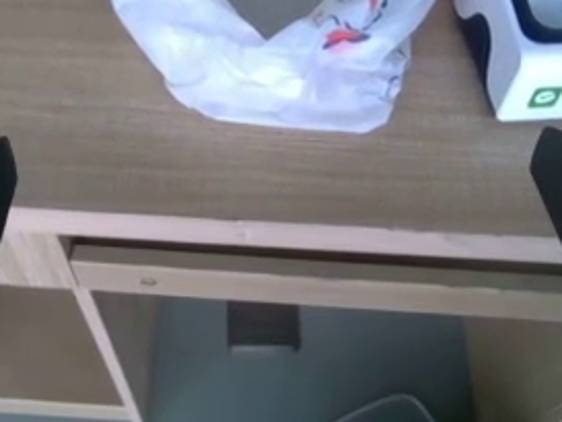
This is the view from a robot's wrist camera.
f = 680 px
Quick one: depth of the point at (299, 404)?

Roughly 1.038 m from the viewpoint.

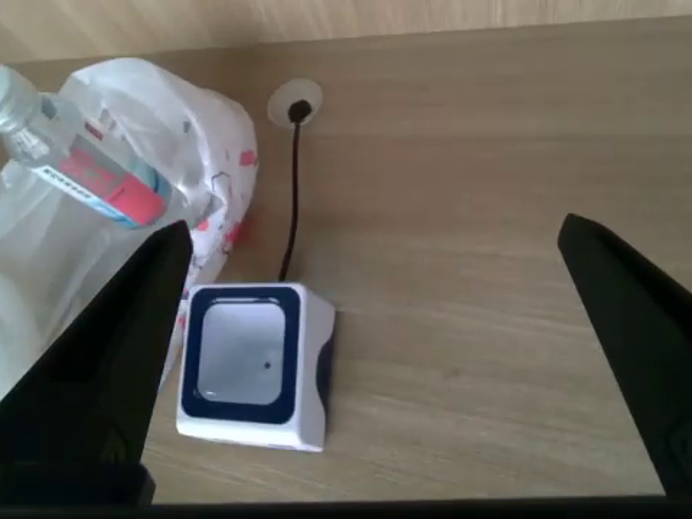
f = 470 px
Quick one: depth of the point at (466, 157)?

Roughly 0.410 m from the viewpoint.

